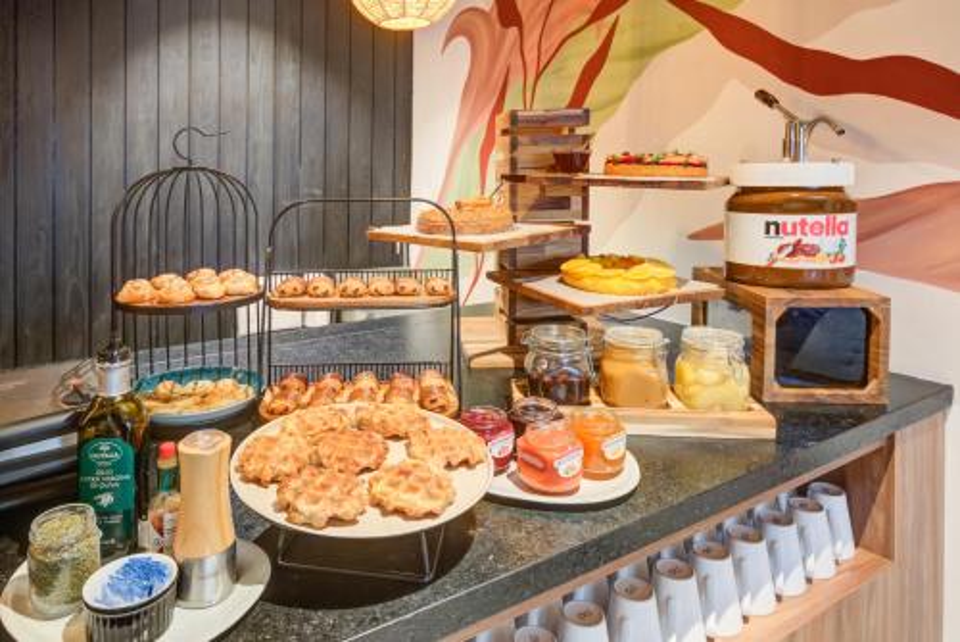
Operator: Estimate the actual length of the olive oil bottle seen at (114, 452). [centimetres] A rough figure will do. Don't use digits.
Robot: twenty-eight centimetres
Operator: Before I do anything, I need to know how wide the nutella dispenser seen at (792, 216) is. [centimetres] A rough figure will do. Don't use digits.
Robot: twenty-three centimetres
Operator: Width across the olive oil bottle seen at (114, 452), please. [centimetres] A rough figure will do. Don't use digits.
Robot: nine centimetres
